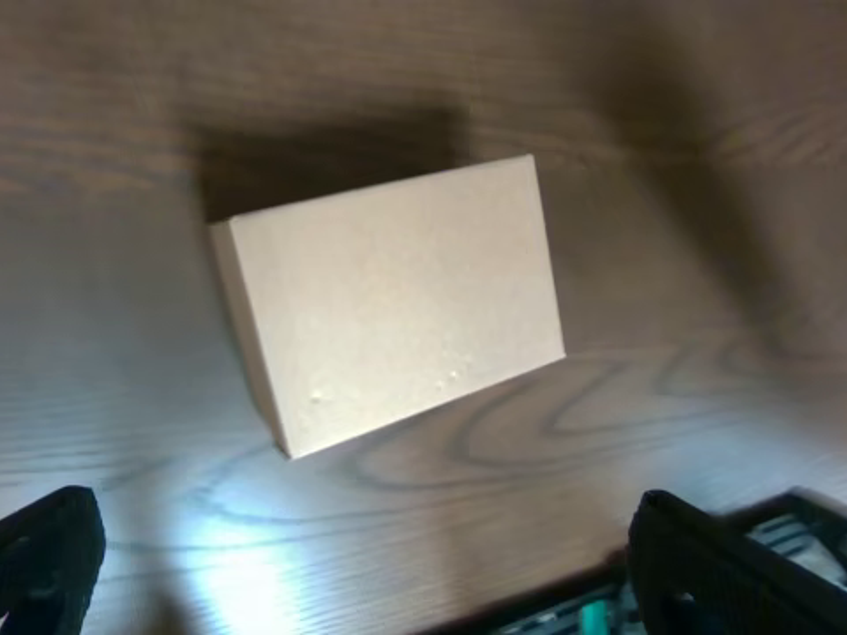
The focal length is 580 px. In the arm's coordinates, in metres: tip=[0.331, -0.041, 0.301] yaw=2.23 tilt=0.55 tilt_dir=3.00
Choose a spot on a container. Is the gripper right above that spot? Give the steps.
Container: at (392, 302)
Where the gripper would land: (170, 332)
Error right in the picture ≈ 0.112 m
Error up in the picture ≈ 0.024 m
Picture right, in the arm's axes = (cos(yaw), sin(yaw)) = (cos(2.23), sin(2.23)) = (-0.612, 0.790)
Picture up, in the arm's axes = (-sin(yaw), cos(yaw)) = (-0.790, -0.612)
Move = error right × picture right + error up × picture up = 0.112 × (-0.612, 0.790) + 0.024 × (-0.790, -0.612) = (-0.088, 0.074) m
Goal = tip + move = (0.331, -0.041) + (-0.088, 0.074) = (0.243, 0.033) m
Distance to move = √((-0.088)² + 0.074²) = 0.115 m
Lined up (within 0.02 m)? 0.115 ≥ 0.02, so no
